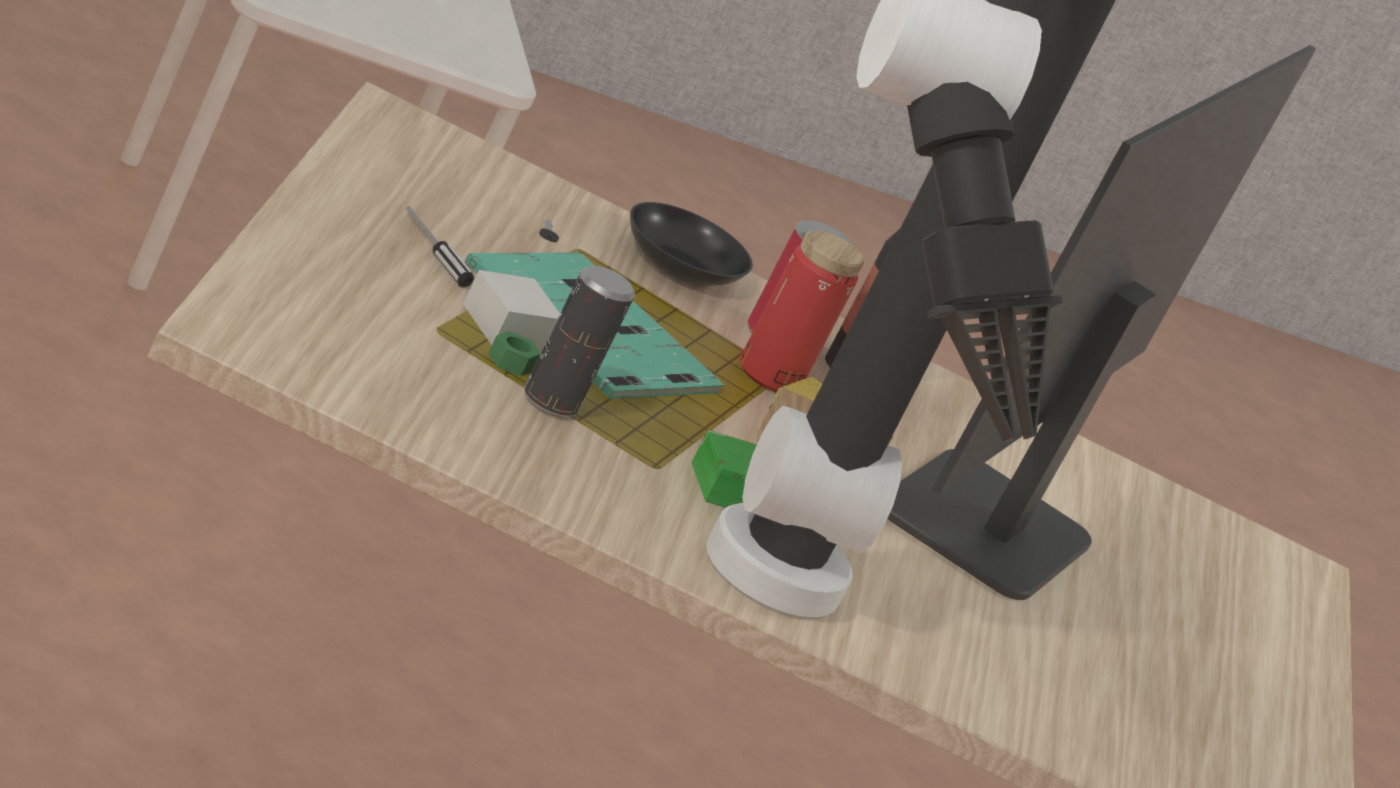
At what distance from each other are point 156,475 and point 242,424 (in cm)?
23.4

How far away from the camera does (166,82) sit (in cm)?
515.5

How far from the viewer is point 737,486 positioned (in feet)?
10.397

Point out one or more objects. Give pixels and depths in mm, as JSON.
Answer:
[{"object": "nut", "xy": [514, 353], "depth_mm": 3211}, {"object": "block", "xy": [511, 307], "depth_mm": 3244}]

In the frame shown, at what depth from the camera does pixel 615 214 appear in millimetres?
3642

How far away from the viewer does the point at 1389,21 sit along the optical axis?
21.231 feet

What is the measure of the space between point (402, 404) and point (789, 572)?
0.366 metres

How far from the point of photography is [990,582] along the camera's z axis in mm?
3273

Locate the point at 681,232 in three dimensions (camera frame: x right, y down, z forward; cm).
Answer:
(-1.9, -16.5, 363.9)

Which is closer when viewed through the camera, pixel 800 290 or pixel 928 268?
pixel 928 268

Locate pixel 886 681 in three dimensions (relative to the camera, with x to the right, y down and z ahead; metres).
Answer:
(0.159, 0.245, 3.030)

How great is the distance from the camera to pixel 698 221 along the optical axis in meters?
3.644

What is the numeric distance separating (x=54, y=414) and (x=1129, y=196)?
1.887 metres

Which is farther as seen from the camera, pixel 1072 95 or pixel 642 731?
pixel 1072 95

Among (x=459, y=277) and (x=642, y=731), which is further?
(x=642, y=731)

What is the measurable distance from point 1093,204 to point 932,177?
5.39 inches

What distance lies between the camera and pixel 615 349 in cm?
333.7

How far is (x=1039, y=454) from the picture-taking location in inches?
130.45
